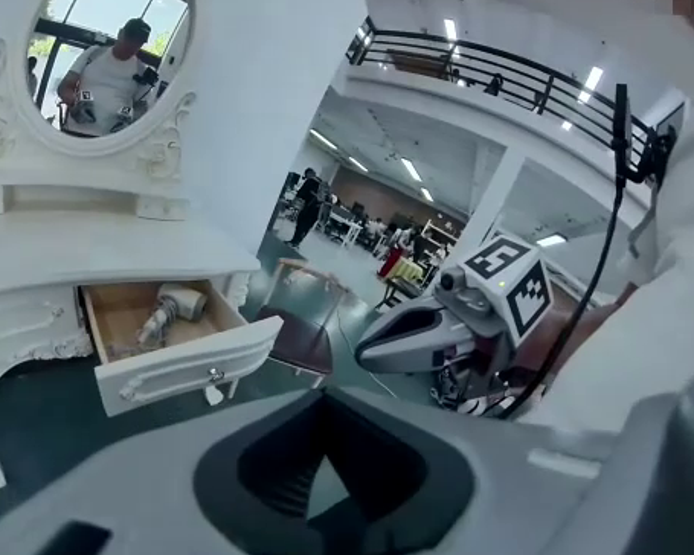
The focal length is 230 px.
dist the surface at (209, 162) to the surface at (159, 205): 309 millimetres
the surface at (394, 105) depth value: 2439 millimetres
the surface at (491, 308) observed depth: 214 millimetres
distance from the surface at (234, 330) to the surface at (491, 308): 454 millimetres
the surface at (209, 162) depth (from camera): 759 millimetres
camera range to the surface at (252, 191): 1016 millimetres
measured distance the surface at (252, 191) to the surface at (394, 105): 2424 millimetres
